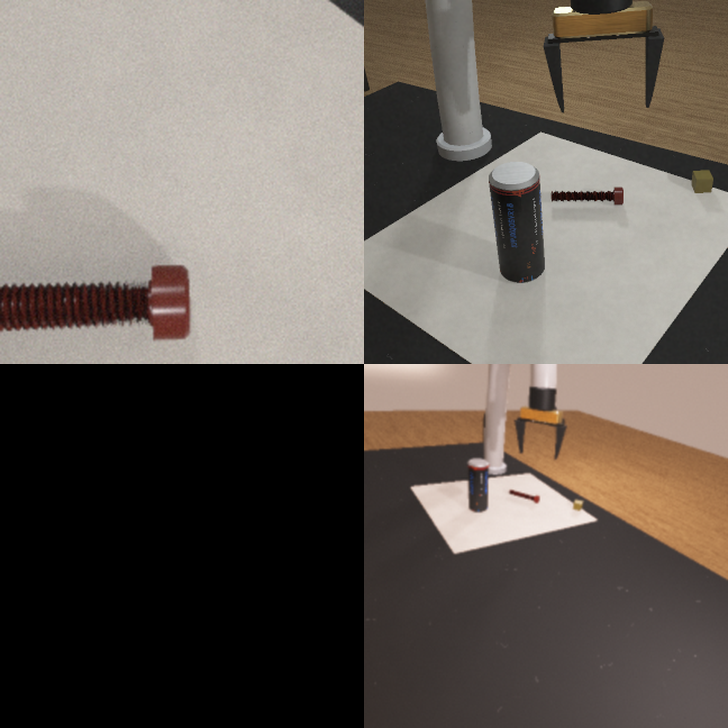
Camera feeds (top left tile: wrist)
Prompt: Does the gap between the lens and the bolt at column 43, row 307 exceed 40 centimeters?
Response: No.

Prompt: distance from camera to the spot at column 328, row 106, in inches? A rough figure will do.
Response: About 8 inches.

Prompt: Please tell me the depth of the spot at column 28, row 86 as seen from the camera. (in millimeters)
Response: About 203 millimeters.

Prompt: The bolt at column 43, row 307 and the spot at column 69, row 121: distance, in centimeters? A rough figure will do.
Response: About 6 centimeters.

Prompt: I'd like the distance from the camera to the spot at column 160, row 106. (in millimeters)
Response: About 206 millimeters.

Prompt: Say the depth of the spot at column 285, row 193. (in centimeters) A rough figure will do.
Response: About 21 centimeters.

